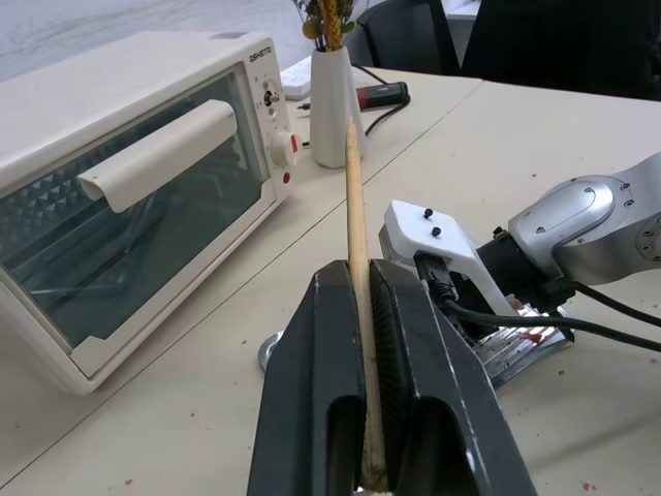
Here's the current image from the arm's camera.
[request] Give the 3D distance separating pixel (421, 239) and pixel (82, 365).
[reply] Roughly 25.5 cm in a straight line.
[request] In this image, which is closer: pixel (421, 239) or pixel (152, 380)?
[reply] That would be pixel (421, 239).
[request] How far does the camera sit from pixel (259, 285)?
[reply] That's 40.1 cm.
[request] ok so pixel (217, 315) and pixel (82, 365), which one is further away from the camera in this shot
[reply] Pixel (217, 315) sits farther back.
[request] How much more distant than pixel (480, 285) is pixel (250, 129)?
[reply] Looks like 13.9 cm.
